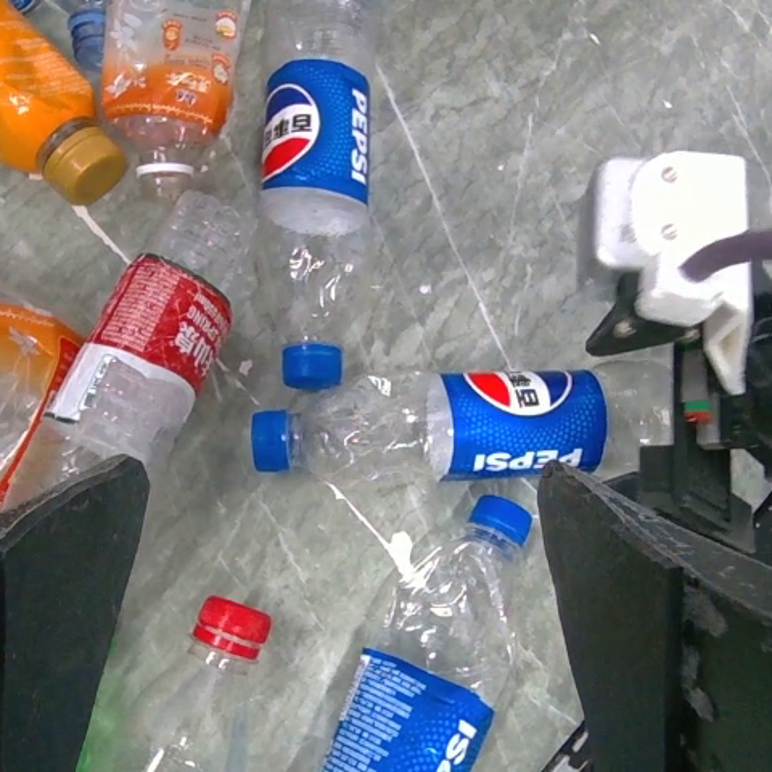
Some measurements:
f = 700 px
If the image were rotated 90 degrees clockwise, would the blue-labelled bottle seen at 433,676 be below or above the blue cap seen at 311,357?
A) above
B) below
B) below
From the camera's perspective, is 'to the left of the blue cap seen at 311,357' a wrong description of where the blue-labelled bottle seen at 433,676 is?
A) yes
B) no
A) yes
If you index the photo as a matrix with rows counted from the top, does the blue cap seen at 311,357 sit in a later row than the blue-labelled bottle seen at 433,676?
A) no
B) yes
A) no
